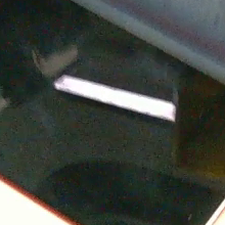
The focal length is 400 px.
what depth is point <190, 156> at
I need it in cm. Roughly 12.0 centimeters from the viewpoint.
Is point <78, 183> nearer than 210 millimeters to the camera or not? Yes
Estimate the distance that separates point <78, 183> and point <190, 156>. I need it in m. I'd say 0.042 meters.
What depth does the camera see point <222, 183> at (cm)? The camera is 11.9 centimeters from point <222, 183>.
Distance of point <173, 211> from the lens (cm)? About 12.9 centimeters.
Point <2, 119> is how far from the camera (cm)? Roughly 13.9 centimeters.
